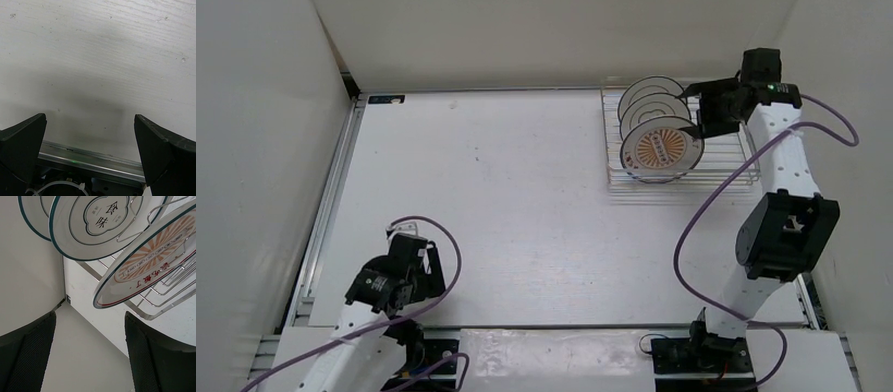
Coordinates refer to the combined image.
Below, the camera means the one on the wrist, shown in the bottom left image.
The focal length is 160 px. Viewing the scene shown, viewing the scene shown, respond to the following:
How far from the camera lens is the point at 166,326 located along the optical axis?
1.545 feet

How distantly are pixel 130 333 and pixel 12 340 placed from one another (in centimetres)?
7.9

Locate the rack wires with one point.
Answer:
(178, 292)

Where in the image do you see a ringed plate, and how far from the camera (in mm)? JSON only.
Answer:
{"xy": [96, 224], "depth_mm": 225}

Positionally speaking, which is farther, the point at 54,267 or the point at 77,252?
the point at 54,267

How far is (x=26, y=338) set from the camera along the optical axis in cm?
8.5

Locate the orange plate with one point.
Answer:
[152,257]

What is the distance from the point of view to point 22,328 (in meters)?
0.098

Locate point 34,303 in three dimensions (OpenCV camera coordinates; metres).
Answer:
(-0.304, 0.044, 0.762)

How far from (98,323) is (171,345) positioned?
83.7cm

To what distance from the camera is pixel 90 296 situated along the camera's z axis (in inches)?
27.89

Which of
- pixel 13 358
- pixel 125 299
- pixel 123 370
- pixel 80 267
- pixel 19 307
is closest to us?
pixel 13 358

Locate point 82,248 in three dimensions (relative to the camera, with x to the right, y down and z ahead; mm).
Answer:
(-24, -70, 249)

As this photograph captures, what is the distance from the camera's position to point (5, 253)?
0.443m

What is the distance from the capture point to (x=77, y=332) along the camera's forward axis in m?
1.027

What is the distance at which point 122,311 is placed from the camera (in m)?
0.591

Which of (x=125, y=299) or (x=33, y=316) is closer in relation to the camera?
(x=125, y=299)

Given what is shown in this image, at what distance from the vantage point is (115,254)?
40.7cm

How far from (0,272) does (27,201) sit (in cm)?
34.9

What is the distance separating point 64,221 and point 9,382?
176mm
